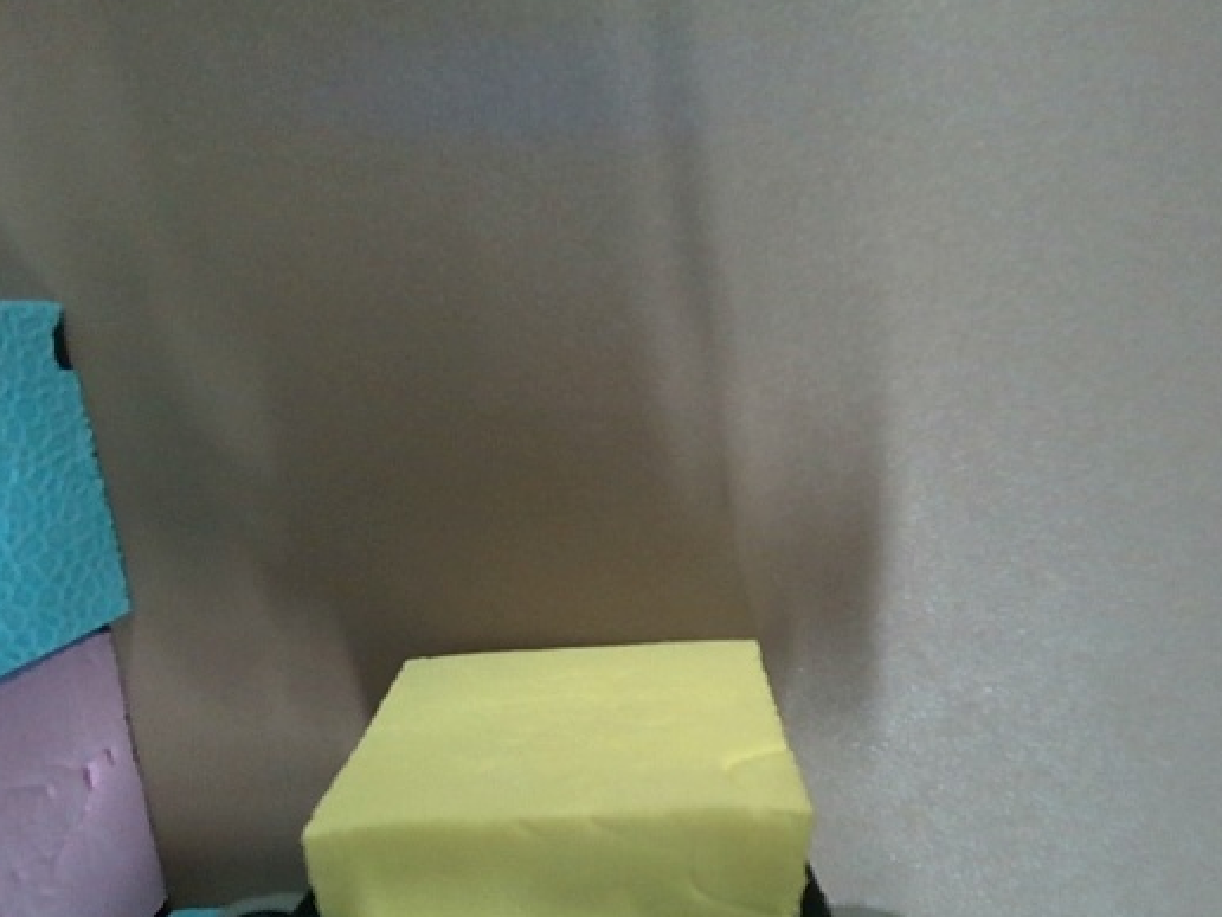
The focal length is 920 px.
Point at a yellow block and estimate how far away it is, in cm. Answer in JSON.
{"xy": [555, 842], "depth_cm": 11.2}
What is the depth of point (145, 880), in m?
0.184
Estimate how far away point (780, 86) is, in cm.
14.0
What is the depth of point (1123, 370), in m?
0.146
